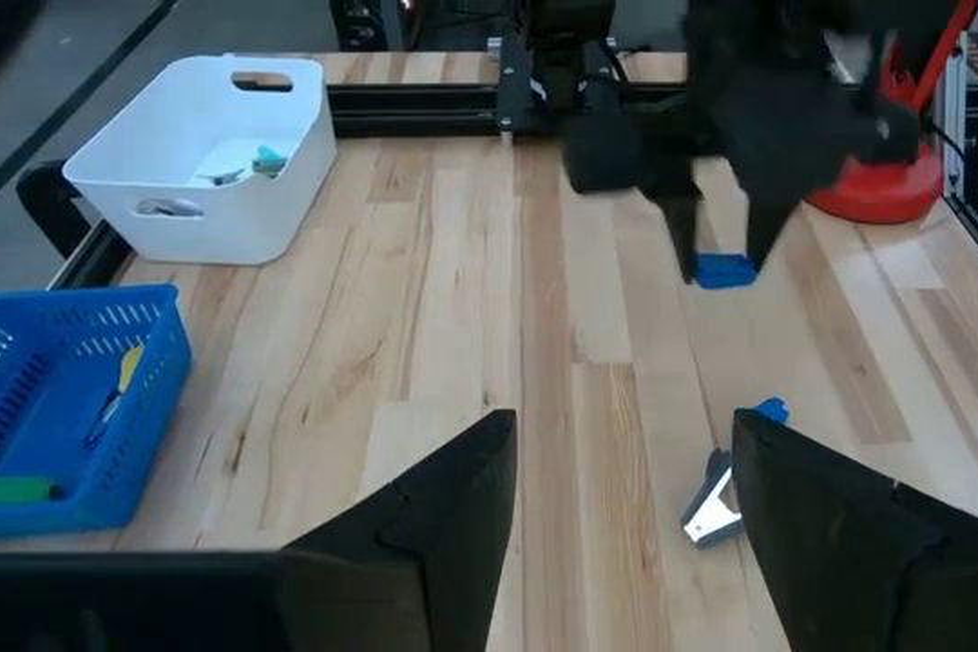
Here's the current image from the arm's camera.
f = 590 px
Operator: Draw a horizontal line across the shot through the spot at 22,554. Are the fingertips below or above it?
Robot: Above
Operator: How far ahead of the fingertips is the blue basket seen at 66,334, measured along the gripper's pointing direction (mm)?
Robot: Roughly 264 mm
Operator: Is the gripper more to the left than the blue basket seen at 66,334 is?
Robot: No
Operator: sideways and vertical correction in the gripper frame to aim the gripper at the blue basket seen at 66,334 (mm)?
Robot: Left: 349 mm, then down: 78 mm
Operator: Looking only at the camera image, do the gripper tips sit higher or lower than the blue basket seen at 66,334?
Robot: Lower
